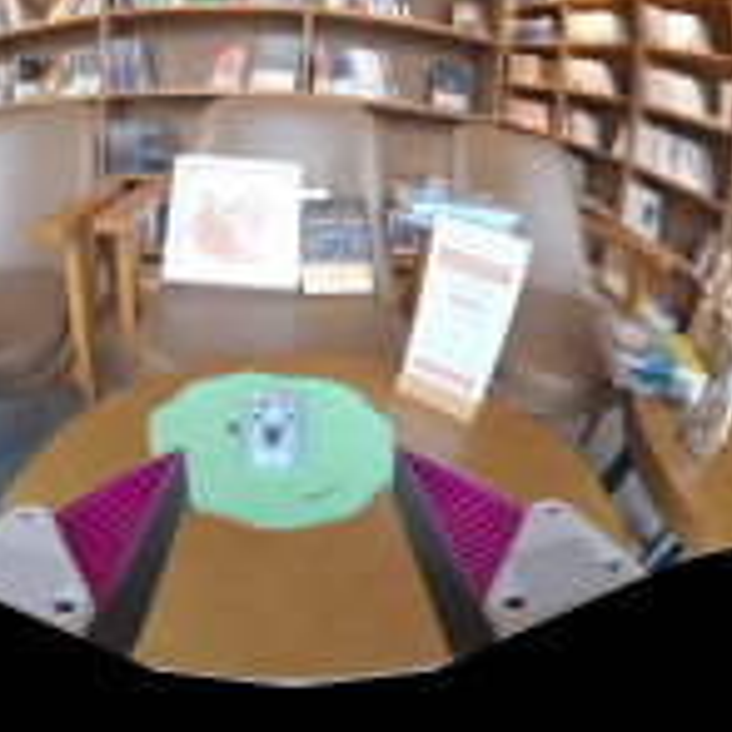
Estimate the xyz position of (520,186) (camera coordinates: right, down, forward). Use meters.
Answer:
(0.440, -0.465, 1.071)

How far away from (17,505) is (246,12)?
1934mm

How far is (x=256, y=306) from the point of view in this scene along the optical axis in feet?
2.753

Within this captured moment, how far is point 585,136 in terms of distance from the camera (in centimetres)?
243.3

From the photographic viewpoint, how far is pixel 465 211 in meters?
0.746

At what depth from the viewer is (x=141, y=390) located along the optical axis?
45.2 centimetres

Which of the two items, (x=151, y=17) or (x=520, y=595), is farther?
(x=151, y=17)

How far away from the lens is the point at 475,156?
3.347 feet

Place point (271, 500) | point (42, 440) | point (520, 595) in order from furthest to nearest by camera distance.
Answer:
point (42, 440) → point (271, 500) → point (520, 595)

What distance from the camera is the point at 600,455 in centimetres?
122.8

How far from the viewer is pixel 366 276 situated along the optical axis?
94.7cm

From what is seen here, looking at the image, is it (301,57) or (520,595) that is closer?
(520,595)

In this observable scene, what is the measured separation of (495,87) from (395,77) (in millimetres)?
504

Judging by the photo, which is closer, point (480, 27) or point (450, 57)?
point (480, 27)

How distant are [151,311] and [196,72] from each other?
5.058 feet

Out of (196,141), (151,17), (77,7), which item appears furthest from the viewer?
(151,17)

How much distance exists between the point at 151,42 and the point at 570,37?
274.0 cm

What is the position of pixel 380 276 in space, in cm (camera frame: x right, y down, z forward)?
(3.7, -20.2, 98.1)

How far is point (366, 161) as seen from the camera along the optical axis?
0.965 meters

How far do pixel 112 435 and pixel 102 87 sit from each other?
5.710ft

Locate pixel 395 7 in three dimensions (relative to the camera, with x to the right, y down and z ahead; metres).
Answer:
(0.197, -1.465, 1.366)

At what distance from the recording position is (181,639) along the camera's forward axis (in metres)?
0.248

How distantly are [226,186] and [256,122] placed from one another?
19.7 cm
